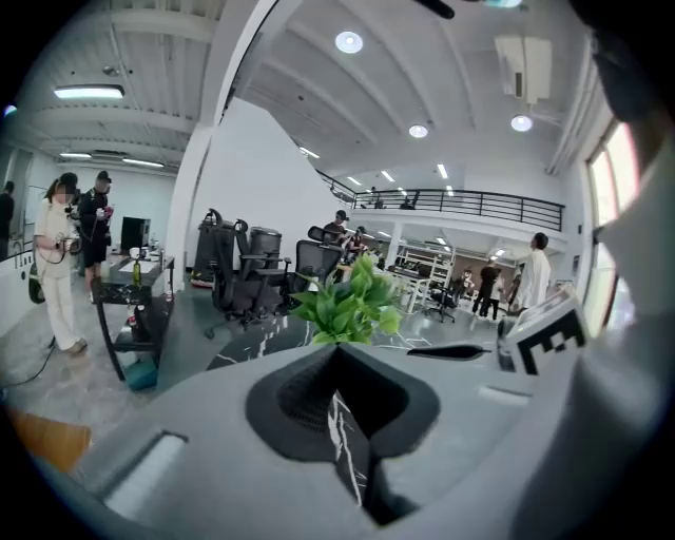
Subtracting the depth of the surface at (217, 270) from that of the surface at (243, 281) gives 50 centimetres.
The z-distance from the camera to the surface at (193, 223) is 222 centimetres.
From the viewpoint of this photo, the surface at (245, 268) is 161 centimetres away.
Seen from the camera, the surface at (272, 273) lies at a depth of 120 centimetres.
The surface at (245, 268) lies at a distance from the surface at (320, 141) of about 786 centimetres.
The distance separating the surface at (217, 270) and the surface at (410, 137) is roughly 740 centimetres.
